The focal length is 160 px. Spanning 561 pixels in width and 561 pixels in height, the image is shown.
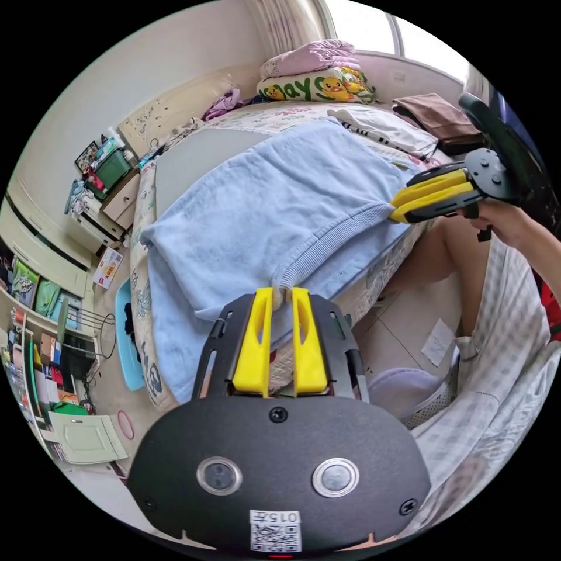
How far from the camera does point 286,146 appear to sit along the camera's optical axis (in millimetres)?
272

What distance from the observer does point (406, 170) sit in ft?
0.811

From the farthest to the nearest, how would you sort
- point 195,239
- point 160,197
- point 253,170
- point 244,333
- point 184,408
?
point 160,197 > point 253,170 > point 195,239 > point 244,333 > point 184,408

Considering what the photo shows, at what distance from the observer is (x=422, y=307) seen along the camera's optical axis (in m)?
0.625

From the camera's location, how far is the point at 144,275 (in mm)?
297

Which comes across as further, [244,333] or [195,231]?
[195,231]

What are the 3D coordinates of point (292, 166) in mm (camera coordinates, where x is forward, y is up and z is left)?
(260, 227, -19)

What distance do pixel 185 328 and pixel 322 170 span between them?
34.6 centimetres

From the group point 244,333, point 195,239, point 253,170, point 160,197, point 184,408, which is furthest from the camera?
point 160,197

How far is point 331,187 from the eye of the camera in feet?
0.783

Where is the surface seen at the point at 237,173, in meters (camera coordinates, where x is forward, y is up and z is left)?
(0.269, 0.222, 0.088)

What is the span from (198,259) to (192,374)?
155 mm

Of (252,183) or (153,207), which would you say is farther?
(153,207)

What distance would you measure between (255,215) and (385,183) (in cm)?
24.8

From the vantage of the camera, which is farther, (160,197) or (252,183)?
(160,197)

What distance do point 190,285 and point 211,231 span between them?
8.9 cm

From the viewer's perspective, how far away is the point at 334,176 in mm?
247

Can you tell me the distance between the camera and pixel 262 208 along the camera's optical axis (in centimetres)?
23.6

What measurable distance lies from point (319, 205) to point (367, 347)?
0.656 meters

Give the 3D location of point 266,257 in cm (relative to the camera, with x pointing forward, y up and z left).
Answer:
(20.8, 3.7, 2.0)

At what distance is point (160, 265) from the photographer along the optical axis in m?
0.262

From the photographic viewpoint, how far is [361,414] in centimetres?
4.4

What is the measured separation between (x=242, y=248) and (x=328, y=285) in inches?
4.82
